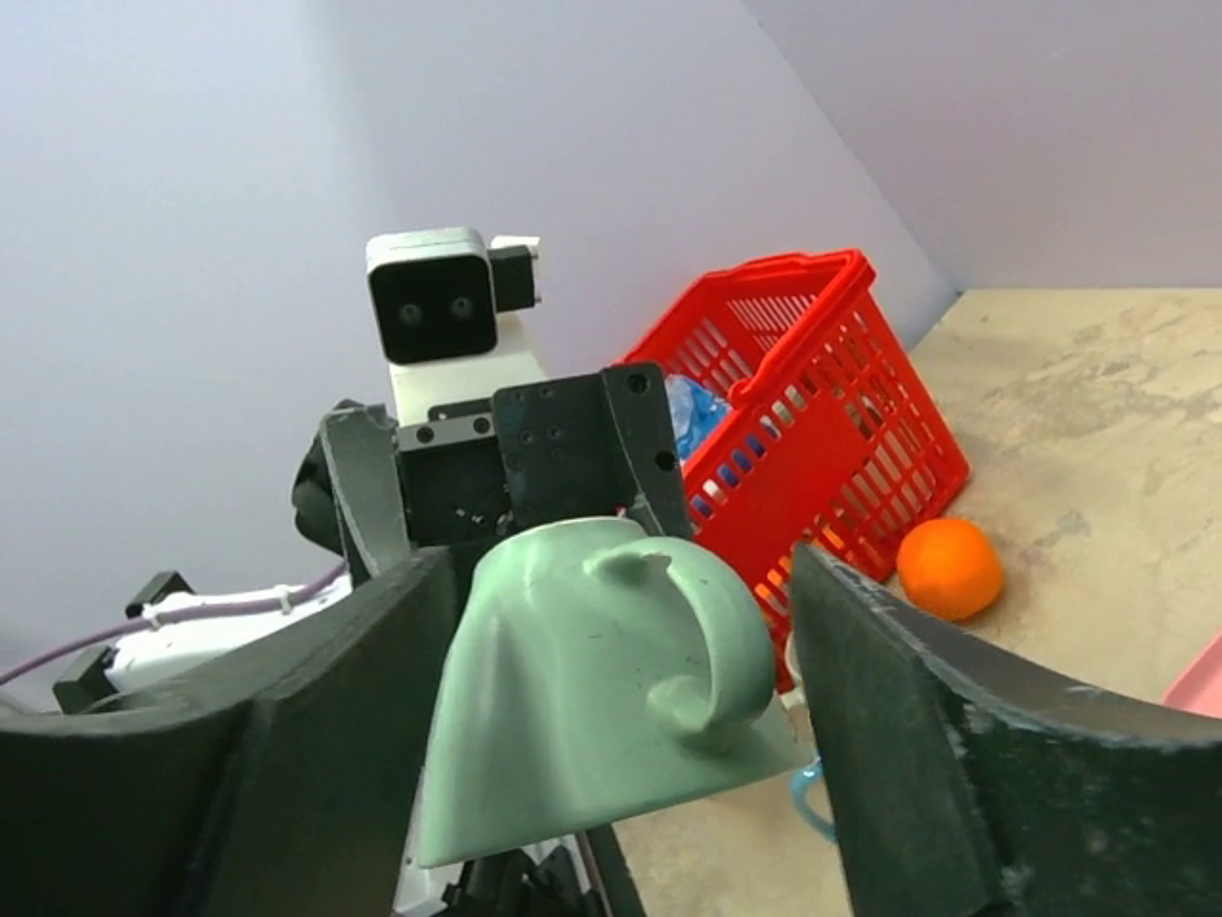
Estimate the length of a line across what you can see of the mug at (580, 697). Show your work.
Physical size ≈ 6.0 cm
Endpoints: (535, 530), (614, 820)
Size in pixels = sqrt((614 - 535)^2 + (820 - 530)^2) = 301 px
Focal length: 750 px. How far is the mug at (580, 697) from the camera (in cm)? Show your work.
Distance = focal length * physical size / size in pixels = 750 * 6.0 / 301 = 15.0 cm
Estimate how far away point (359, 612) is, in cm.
10.5
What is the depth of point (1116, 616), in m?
0.491
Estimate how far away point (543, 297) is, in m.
0.810
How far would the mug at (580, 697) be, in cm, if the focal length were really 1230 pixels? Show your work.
Distance = focal length * physical size / size in pixels = 1230 * 6.0 / 301 = 24.5 cm
